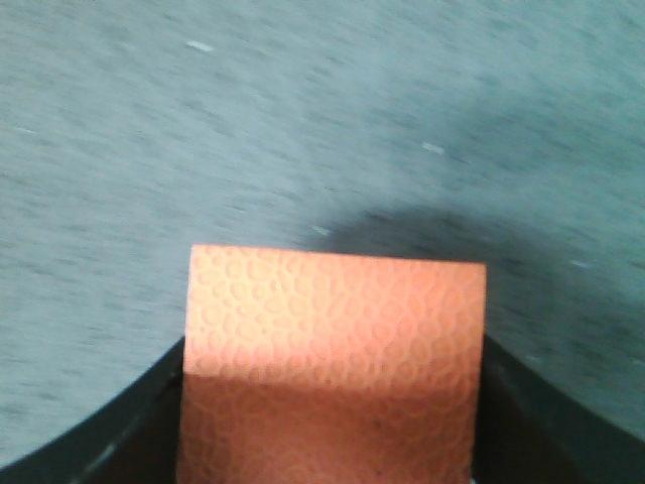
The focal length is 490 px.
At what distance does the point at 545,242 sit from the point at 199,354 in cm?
14.3

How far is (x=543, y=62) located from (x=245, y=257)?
0.520 ft

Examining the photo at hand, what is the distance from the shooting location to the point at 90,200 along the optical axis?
219 mm

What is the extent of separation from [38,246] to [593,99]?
23.8 centimetres

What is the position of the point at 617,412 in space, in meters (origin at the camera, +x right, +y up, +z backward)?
(0.105, -0.064, -0.177)

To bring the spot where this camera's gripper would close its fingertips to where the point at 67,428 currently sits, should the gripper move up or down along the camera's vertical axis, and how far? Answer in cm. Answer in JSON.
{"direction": "down", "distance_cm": 5.0}

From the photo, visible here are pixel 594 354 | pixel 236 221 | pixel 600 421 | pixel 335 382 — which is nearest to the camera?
pixel 600 421

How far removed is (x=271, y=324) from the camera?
0.101 metres

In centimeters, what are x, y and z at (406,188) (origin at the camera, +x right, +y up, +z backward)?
(3.5, 1.7, -20.0)

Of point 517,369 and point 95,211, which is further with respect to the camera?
point 95,211

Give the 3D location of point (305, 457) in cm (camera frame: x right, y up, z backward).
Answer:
(-0.3, -4.4, -9.7)

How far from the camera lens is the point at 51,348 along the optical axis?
8.36 inches

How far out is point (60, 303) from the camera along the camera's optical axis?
0.215 metres

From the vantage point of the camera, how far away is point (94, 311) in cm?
21.2

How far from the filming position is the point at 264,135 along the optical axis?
211 mm

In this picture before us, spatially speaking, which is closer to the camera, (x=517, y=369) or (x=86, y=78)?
(x=517, y=369)

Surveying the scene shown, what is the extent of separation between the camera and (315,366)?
0.100m

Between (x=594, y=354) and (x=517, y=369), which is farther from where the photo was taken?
(x=594, y=354)

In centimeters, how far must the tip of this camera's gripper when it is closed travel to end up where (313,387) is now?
1.8

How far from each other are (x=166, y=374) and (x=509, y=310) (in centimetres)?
13.6

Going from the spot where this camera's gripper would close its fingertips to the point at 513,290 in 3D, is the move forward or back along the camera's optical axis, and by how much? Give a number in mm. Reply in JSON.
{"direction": "forward", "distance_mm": 71}

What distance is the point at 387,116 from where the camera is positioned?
0.205 metres

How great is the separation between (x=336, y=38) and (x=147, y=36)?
86 millimetres

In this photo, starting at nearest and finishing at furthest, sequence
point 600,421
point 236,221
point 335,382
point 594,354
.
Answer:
point 600,421 → point 335,382 → point 594,354 → point 236,221

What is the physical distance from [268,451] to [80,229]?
16.0 cm

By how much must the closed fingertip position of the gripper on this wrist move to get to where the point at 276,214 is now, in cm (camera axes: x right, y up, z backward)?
(-2.1, 3.9, -9.0)

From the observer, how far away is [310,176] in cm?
20.6
